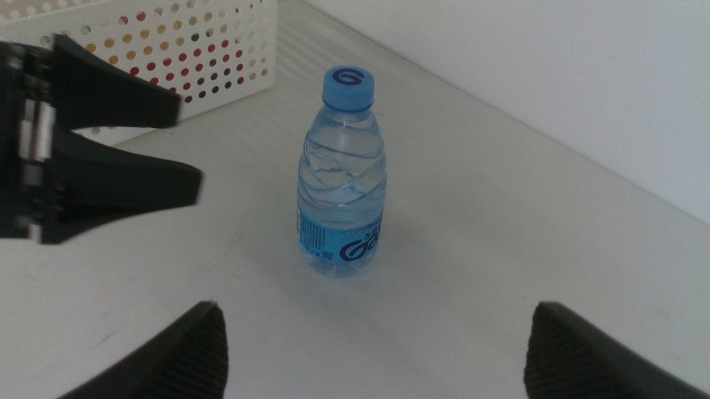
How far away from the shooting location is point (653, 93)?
1.557 feet

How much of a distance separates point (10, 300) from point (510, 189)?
0.425 metres

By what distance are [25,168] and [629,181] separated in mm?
511

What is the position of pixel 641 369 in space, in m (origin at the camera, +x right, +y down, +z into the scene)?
(0.048, 0.028, 0.085)

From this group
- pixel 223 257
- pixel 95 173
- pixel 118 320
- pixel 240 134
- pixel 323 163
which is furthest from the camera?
pixel 240 134

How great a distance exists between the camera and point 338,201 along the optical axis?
0.341 metres

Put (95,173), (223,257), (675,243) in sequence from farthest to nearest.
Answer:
1. (675,243)
2. (223,257)
3. (95,173)

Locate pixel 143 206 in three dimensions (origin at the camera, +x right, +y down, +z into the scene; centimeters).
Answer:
(-10.1, 0.3, 24.3)

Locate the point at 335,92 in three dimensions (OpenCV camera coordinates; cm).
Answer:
(-1.1, -6.3, 30.2)

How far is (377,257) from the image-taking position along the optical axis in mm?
421

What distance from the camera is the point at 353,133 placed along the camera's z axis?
0.318m

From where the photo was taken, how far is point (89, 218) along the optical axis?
23.3cm

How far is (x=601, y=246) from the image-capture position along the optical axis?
1.462 feet

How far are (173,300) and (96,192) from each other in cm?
17.3

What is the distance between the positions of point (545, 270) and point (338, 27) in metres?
0.439

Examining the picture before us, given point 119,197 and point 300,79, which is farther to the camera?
point 300,79

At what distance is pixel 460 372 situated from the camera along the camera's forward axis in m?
0.355

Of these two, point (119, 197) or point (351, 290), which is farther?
point (351, 290)

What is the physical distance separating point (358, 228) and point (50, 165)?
0.653ft

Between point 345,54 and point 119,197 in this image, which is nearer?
point 119,197

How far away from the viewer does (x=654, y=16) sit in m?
0.443

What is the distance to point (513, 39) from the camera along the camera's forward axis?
0.553 m

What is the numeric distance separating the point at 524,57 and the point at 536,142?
9.3 centimetres
